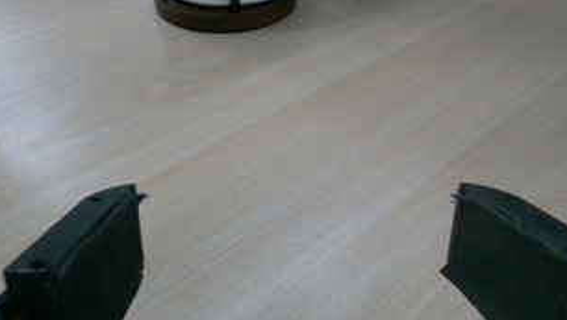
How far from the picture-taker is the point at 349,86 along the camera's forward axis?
0.23 m

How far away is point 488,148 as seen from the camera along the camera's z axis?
19.9 centimetres

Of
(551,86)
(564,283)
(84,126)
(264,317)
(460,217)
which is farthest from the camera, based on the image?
(551,86)

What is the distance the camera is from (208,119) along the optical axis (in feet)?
0.68

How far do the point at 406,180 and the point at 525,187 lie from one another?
0.171ft

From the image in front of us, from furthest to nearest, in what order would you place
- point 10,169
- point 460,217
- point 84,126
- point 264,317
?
point 84,126 > point 10,169 > point 264,317 > point 460,217

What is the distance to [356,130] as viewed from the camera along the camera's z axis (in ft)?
0.67

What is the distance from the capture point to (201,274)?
0.468ft

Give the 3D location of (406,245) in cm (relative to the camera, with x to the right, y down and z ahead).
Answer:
(4.7, 3.3, 15.7)

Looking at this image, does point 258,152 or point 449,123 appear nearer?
point 258,152

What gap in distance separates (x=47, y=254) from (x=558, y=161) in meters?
0.21

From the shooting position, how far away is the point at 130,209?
0.09 m

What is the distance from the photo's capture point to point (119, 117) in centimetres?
20.5

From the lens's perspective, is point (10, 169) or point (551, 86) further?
point (551, 86)

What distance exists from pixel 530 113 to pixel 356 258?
0.14m

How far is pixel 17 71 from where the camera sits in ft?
0.76

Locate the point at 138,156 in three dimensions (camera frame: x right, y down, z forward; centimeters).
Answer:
(-6.8, -0.2, 18.5)

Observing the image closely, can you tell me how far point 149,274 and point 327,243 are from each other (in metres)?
0.07

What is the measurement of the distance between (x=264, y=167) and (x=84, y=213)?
4.35 inches

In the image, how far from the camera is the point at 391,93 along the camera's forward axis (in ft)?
0.75

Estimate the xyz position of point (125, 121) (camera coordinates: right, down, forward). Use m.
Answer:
(-0.081, -0.020, 0.203)

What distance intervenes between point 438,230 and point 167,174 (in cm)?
11.7

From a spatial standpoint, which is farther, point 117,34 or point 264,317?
point 117,34
